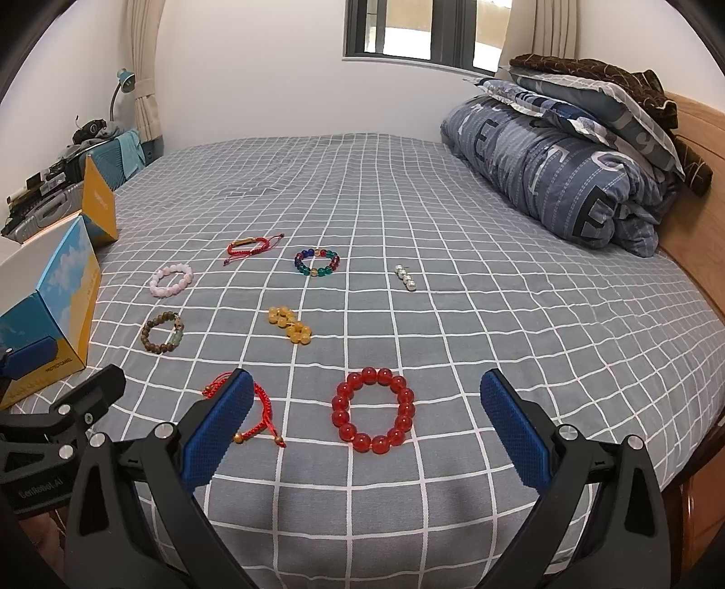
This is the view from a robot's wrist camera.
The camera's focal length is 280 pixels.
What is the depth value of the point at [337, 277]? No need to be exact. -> The camera is 14 inches from the point at [337, 277].
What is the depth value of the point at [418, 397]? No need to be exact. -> The camera is 9 inches from the point at [418, 397].
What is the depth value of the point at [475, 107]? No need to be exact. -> The camera is 33 inches from the point at [475, 107].
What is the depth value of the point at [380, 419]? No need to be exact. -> The camera is 8 inches from the point at [380, 419].
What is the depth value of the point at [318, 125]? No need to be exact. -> The camera is 42 inches from the point at [318, 125].
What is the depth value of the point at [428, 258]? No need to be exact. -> The camera is 15 inches from the point at [428, 258].
